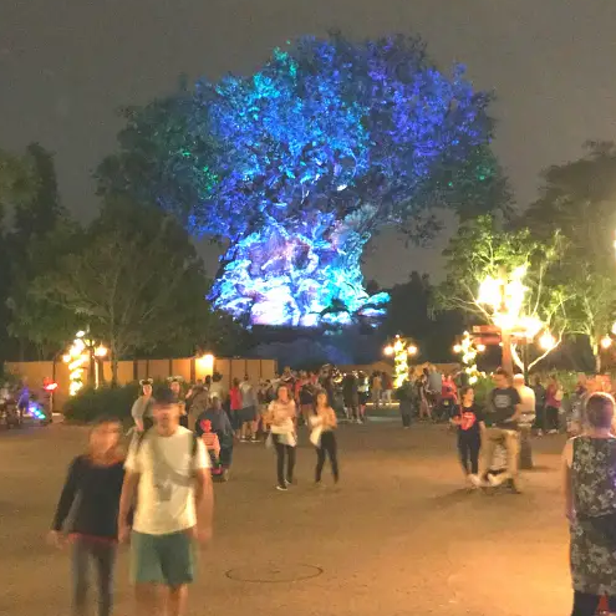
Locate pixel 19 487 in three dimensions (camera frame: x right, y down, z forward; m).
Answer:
(-4.49, 2.79, 15.18)

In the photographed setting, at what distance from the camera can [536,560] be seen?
8.93 meters

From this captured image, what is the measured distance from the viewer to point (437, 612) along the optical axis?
715cm

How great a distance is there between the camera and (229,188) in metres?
48.1

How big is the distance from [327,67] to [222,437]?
3428 cm

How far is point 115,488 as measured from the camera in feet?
20.7

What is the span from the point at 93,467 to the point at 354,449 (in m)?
14.9

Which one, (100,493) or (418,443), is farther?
(418,443)

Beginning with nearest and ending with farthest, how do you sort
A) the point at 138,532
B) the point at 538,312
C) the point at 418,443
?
the point at 138,532
the point at 418,443
the point at 538,312

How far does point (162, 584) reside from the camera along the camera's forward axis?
5.92 meters

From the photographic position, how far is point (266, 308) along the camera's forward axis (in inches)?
1938

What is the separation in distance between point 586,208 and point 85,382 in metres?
22.3

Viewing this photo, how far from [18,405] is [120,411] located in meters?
4.79

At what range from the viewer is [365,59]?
4686cm

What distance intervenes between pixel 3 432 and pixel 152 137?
26.2 metres

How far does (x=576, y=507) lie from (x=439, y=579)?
3168 mm

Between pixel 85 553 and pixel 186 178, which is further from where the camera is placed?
pixel 186 178

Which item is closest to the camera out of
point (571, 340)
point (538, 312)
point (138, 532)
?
point (138, 532)

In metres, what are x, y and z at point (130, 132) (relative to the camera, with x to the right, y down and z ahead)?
(-9.71, -9.58, 53.07)

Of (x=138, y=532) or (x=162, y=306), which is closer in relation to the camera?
(x=138, y=532)

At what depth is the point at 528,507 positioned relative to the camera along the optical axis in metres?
12.1

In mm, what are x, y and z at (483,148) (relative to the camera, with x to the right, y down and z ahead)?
(9000, -8176, 50242)

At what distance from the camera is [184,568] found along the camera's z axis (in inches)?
231
